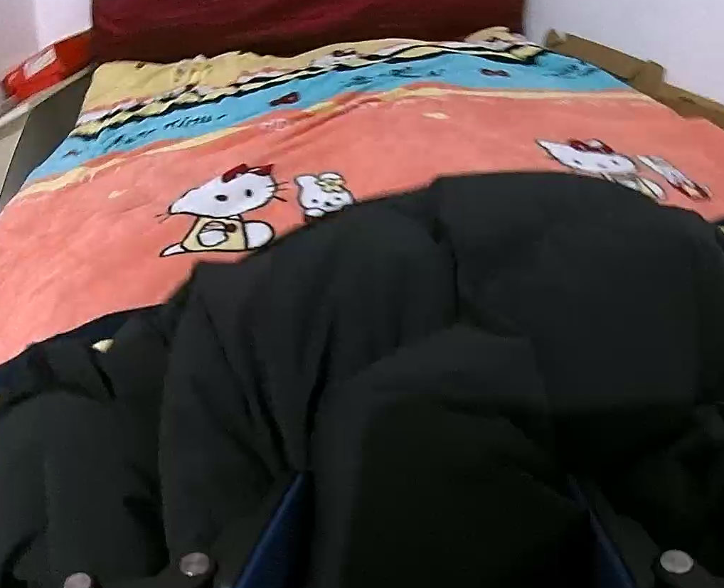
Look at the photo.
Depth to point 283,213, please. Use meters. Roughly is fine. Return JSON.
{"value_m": 0.47}

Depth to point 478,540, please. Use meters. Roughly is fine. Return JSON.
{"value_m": 0.08}

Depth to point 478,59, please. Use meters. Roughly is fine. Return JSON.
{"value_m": 1.06}

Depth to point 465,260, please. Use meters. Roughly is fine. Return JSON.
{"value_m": 0.12}

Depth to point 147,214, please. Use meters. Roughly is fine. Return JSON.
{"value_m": 0.48}

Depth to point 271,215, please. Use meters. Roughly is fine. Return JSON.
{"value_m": 0.47}

